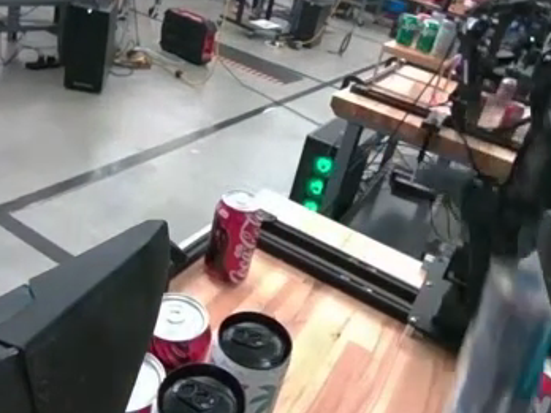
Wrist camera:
(1) Would a robot be mistaken if it reported that the black lid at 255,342 appears left of the silver can at 513,333 in the camera image?
Solution: no
(2) Which edge should a side-to-side scan start from, left or right, if the silver can at 513,333 is meant to come ahead of the black-topped can at 200,397?
Solution: right
(3) If y increases upward from the bottom of the image, is the y of the silver can at 513,333 minus the y of the black-topped can at 200,397 negative or positive?
Solution: positive
